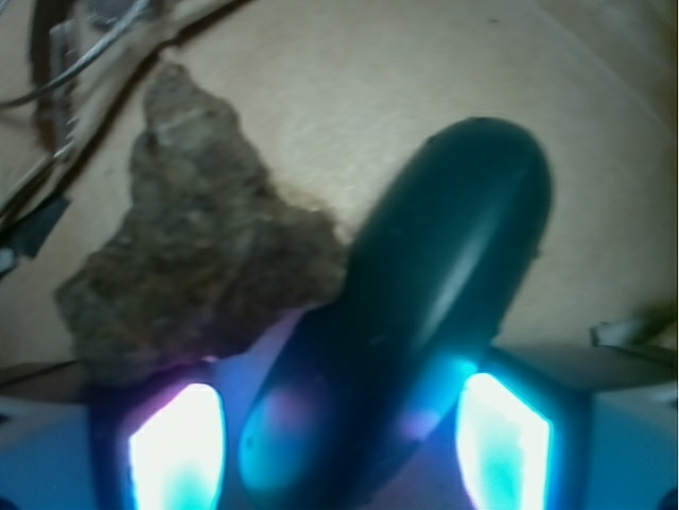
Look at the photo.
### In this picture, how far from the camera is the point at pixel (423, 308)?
2.1 in

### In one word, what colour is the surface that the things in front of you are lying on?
Beige

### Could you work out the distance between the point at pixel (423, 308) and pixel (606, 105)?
2.3 in

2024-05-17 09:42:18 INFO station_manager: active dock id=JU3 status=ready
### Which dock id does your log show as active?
The active dock id is JU3.

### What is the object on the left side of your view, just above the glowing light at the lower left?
It looks like a rough, jagged piece of rock.

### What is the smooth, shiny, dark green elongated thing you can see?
Something like a cucumber or zucchini

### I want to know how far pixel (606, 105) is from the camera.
2.6 in

